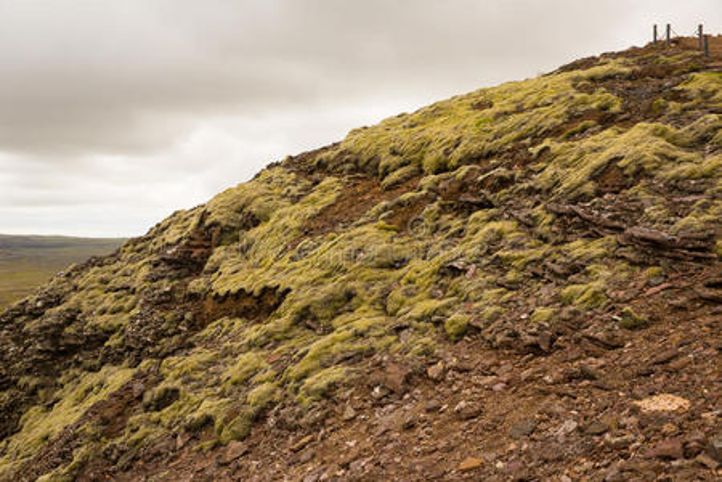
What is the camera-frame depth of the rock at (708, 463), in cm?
610.2
